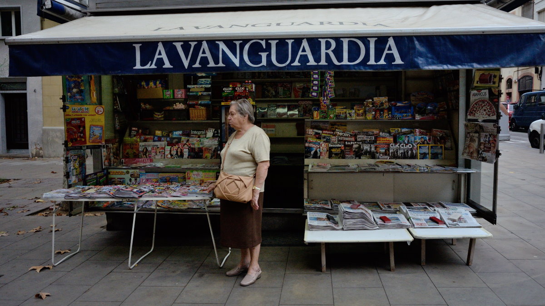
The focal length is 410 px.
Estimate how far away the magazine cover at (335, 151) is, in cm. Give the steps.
Opposite edges: (328, 151), (344, 151)
True size: about 21.8 cm
Size in the image = 344 - 328 = 16 px
Depth = focal length * true size / size in the image = 410 * 21.8 / 16 = 558.6 cm
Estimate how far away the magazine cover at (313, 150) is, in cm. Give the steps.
Opposite edges: (312, 142), (312, 158)
True size: about 22.2 cm
Size in the image = 158 - 142 = 16 px
Depth = focal length * true size / size in the image = 410 * 22.2 / 16 = 568.9 cm
